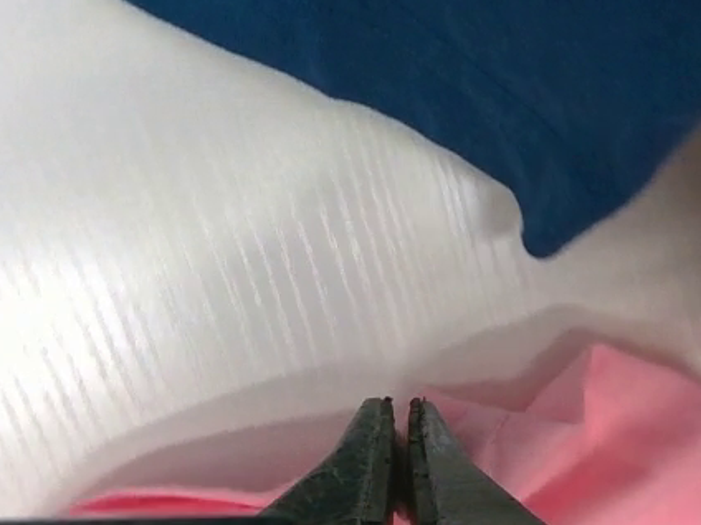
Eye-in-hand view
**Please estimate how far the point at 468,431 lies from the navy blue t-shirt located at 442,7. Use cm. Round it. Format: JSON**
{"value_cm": 9}

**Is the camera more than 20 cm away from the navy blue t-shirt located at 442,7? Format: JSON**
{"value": false}

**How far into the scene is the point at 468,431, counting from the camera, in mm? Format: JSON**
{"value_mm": 163}

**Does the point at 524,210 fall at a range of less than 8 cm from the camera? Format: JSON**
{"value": false}

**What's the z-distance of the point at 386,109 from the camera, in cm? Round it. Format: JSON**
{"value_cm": 15}

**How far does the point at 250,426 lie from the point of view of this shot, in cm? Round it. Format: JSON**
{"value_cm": 17}

